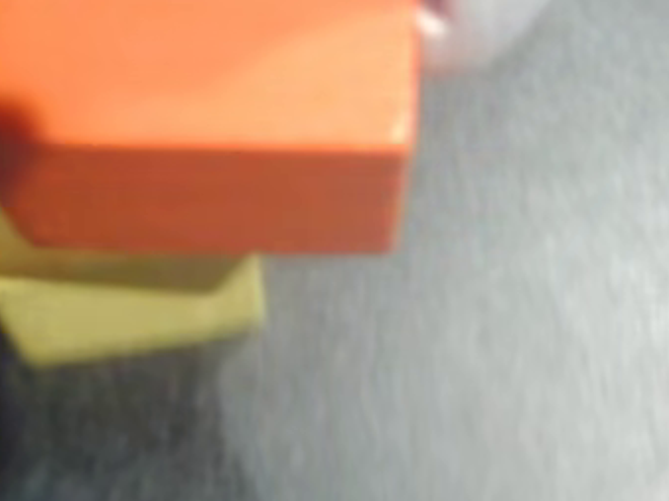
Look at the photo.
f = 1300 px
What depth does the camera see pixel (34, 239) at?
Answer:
about 13.0 cm
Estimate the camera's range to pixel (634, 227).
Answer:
about 17.5 cm
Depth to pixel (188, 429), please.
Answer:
about 16.5 cm
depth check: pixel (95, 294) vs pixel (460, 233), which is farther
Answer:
pixel (460, 233)
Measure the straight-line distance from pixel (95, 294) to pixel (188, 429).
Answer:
about 2.6 cm
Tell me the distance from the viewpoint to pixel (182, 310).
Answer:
about 15.8 cm
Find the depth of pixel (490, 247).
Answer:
about 17.4 cm
